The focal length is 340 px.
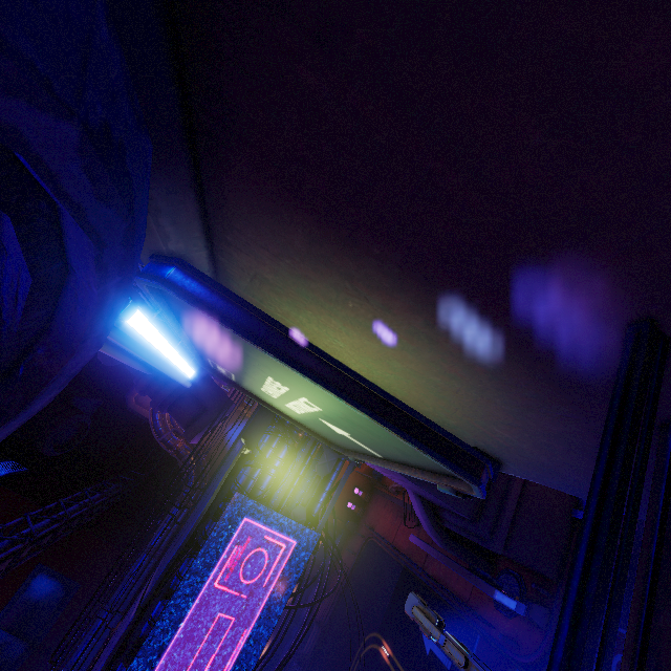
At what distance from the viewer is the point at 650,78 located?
1120 millimetres

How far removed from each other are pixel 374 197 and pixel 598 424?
9.52 feet

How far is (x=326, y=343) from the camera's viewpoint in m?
5.06

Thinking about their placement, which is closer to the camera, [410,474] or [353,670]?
[410,474]

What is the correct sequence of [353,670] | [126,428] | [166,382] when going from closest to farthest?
1. [166,382]
2. [353,670]
3. [126,428]

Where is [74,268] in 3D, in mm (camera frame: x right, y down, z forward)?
(-904, -231, 1164)

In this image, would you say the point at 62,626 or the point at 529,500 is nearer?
the point at 529,500

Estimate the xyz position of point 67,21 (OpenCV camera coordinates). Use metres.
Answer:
(-0.51, -0.59, 0.63)

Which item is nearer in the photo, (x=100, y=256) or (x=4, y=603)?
(x=100, y=256)

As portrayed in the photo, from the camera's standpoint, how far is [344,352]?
5.01 meters

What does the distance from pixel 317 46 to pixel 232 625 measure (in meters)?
16.3

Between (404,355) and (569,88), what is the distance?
3.00m

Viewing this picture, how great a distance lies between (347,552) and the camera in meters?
33.8

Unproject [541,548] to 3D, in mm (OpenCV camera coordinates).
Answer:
(9528, 9867, 15516)

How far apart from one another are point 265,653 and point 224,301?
16812mm

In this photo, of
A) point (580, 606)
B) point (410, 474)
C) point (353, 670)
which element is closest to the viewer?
point (580, 606)

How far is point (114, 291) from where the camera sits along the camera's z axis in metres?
1.23

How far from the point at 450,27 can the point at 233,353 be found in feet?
18.5

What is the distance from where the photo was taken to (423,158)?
5.82ft

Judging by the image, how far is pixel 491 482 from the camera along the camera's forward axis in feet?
53.0

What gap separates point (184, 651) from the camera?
11312mm

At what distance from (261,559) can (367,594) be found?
2004 centimetres

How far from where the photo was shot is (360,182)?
6.98ft
